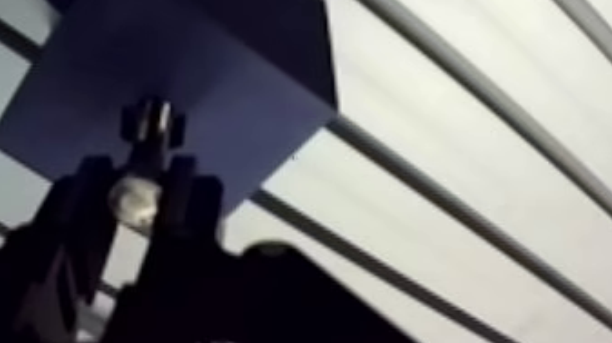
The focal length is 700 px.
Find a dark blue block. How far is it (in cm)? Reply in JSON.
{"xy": [193, 28], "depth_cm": 17.8}
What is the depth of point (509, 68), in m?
0.261
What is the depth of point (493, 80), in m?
0.264
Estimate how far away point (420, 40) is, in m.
0.263
